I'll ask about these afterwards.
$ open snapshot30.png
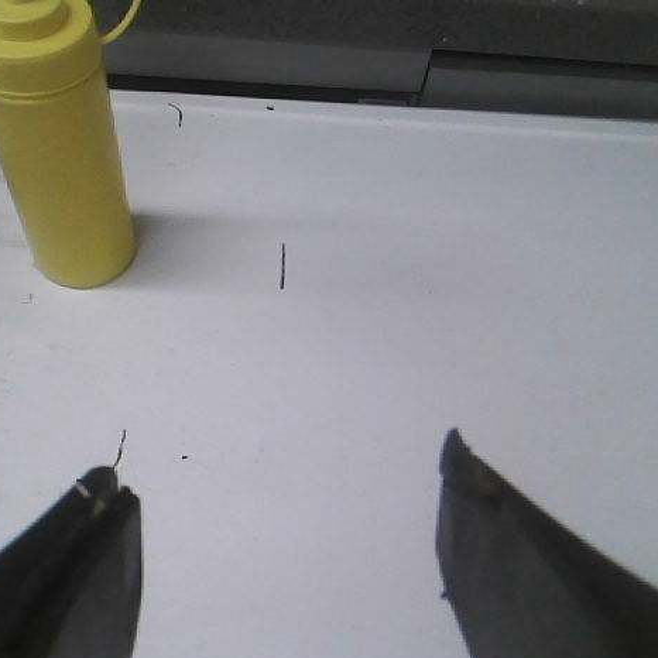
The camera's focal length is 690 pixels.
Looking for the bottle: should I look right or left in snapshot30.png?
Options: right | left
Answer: left
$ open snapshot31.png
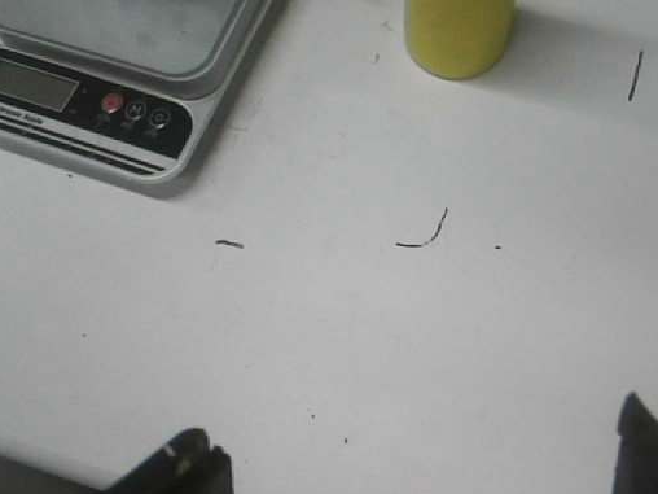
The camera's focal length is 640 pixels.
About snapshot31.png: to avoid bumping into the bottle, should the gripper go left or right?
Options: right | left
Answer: left
